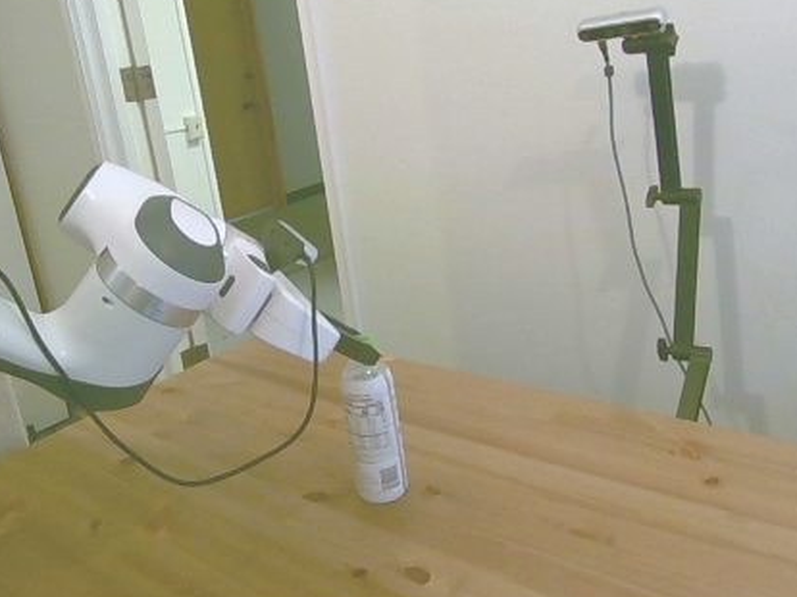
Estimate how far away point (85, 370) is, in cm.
60.6
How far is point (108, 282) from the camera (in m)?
0.598
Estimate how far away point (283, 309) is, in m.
0.686
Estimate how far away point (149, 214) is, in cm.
61.2
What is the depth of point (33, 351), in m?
0.583
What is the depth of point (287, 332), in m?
0.690
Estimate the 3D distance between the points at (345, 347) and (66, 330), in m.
0.289
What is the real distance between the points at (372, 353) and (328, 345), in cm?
12.6
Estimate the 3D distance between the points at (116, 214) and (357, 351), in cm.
30.0
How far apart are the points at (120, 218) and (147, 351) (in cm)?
11.0
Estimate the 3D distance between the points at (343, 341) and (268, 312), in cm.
13.1
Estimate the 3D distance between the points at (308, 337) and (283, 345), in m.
0.024
